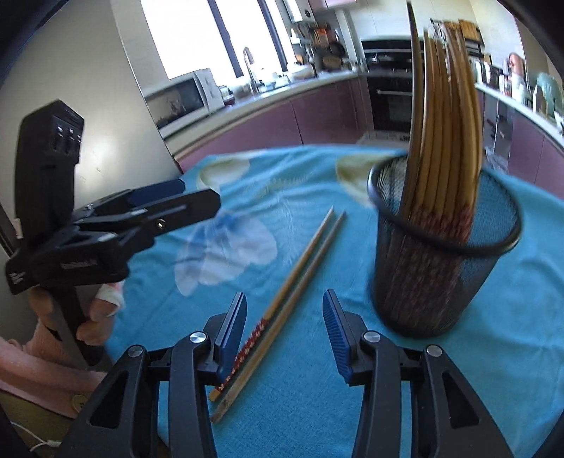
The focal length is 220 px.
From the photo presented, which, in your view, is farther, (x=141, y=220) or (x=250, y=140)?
(x=250, y=140)

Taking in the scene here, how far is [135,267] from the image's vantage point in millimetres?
275

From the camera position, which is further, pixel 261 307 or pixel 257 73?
pixel 257 73

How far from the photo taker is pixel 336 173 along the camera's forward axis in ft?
0.936

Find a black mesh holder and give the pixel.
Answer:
(444, 247)

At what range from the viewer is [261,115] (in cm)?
83.3

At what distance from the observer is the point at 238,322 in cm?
9.7

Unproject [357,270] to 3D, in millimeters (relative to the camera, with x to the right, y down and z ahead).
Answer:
(64, 22, 177)

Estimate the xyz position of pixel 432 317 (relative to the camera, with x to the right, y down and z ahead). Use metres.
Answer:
(0.094, 0.046, 0.106)

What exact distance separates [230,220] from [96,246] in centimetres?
21.4

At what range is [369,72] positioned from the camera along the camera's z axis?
1.526 m

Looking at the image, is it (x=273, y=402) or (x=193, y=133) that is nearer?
(x=273, y=402)

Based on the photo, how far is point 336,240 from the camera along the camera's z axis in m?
0.208

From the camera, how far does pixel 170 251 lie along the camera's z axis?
0.275 m

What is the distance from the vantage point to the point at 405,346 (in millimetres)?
121

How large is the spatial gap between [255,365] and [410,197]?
0.155m

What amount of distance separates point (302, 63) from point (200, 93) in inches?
59.83

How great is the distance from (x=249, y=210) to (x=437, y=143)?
0.766ft
